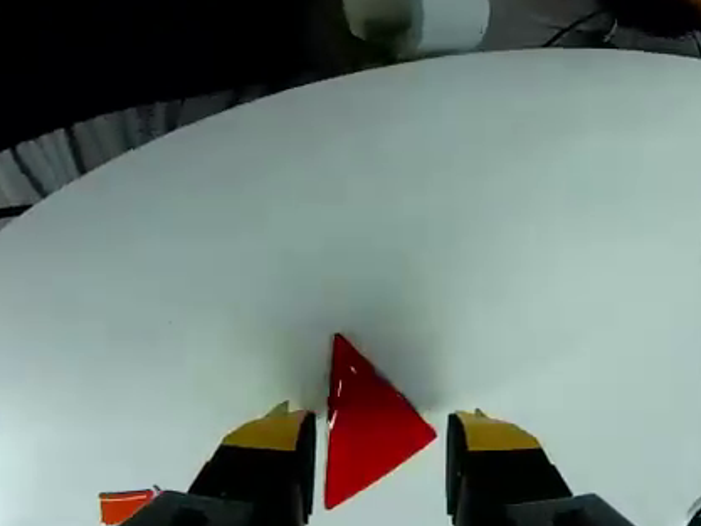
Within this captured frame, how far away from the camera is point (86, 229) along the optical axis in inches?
4.53

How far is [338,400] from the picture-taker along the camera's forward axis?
12.5cm

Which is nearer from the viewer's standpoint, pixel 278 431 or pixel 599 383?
pixel 278 431

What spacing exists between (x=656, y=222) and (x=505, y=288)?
10.2 cm

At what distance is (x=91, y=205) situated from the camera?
11.5cm

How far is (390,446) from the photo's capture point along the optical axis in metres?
0.13

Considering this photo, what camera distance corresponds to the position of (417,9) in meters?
0.21

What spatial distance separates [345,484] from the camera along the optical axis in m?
0.13

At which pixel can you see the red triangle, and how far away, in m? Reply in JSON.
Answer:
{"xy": [368, 426], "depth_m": 0.127}

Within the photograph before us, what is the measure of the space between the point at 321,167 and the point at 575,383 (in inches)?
5.73

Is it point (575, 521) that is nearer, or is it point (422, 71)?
point (575, 521)

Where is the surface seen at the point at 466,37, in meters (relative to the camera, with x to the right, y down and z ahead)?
(0.087, -0.175, 0.224)

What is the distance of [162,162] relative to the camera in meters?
0.12

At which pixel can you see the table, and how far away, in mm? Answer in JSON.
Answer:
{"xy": [511, 232], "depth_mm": 126}

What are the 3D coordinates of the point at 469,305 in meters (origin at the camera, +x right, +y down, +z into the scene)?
(0.044, 0.016, 0.127)

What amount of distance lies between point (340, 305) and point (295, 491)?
6.8 centimetres

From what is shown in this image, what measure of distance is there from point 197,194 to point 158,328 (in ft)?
0.17

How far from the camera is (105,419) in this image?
0.397 feet

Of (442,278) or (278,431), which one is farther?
(442,278)
